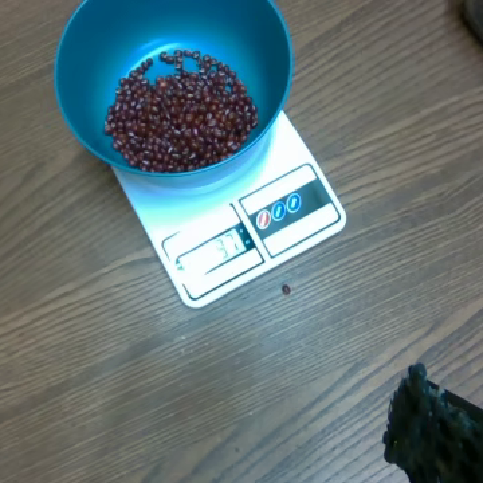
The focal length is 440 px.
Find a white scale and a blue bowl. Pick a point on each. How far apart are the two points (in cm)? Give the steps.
White scale: at (231, 223), depth ≈ 36.1 cm
Blue bowl: at (120, 31), depth ≈ 35.2 cm
Gap across the image ≈ 18.0 cm
Depth gap = 36.1 - 35.2 = 0.9 cm
Distance = √(gap across the image² + depth gap²) = √(18.0² + 0.9²) = 18.0 cm
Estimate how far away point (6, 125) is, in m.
0.419
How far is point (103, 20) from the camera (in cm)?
33.7
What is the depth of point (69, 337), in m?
0.372
